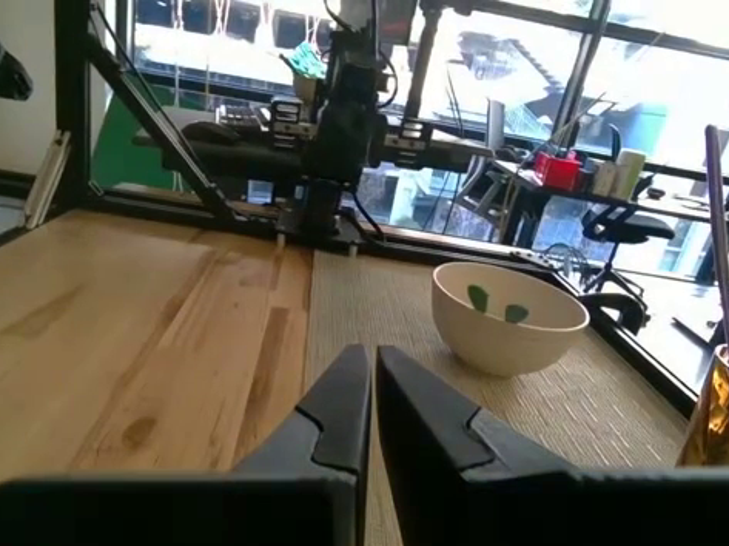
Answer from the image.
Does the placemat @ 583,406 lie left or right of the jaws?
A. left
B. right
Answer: B.
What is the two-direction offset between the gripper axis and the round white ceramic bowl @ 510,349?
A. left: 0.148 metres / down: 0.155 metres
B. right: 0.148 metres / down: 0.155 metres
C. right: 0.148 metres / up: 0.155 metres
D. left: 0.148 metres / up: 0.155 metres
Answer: B.
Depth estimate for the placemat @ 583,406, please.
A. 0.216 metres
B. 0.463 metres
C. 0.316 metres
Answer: B.
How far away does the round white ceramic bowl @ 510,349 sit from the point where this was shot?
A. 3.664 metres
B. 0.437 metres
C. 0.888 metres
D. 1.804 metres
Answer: B.
